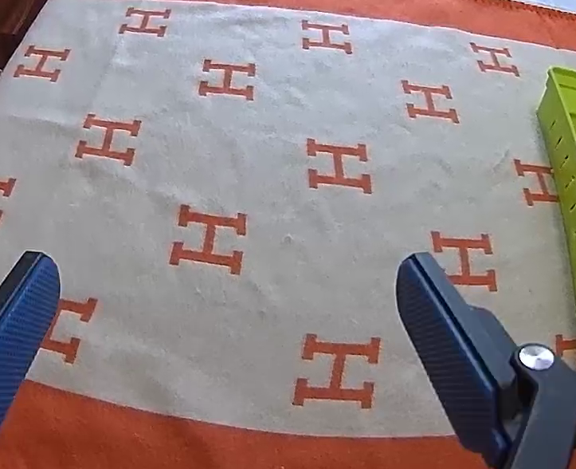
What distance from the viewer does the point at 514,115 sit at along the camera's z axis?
1.315ft

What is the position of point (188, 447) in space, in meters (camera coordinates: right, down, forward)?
(-0.051, 0.122, 0.254)

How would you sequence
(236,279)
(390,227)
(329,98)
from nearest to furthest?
(236,279), (390,227), (329,98)

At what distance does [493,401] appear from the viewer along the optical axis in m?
0.075

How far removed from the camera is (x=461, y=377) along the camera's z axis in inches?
3.45

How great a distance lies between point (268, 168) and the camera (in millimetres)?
351

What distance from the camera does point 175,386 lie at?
0.887 feet

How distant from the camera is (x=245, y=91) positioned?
385 mm

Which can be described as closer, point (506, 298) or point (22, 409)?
point (22, 409)

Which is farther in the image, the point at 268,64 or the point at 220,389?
the point at 268,64

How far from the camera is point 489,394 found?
0.077 m

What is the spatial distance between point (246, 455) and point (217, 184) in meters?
0.183

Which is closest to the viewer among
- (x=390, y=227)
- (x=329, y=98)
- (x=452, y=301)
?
(x=452, y=301)

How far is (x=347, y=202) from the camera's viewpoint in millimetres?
343

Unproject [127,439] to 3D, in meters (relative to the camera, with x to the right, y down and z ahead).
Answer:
(-0.085, 0.120, 0.251)

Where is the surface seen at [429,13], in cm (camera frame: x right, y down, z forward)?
(15.4, -22.2, 46.1)

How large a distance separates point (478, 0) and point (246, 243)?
399 mm

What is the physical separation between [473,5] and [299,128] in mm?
284

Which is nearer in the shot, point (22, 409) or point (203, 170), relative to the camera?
point (22, 409)

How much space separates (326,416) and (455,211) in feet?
0.564

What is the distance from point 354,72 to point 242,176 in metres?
0.148

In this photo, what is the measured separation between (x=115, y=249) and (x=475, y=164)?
27.6 centimetres

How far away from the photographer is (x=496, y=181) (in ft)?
1.189
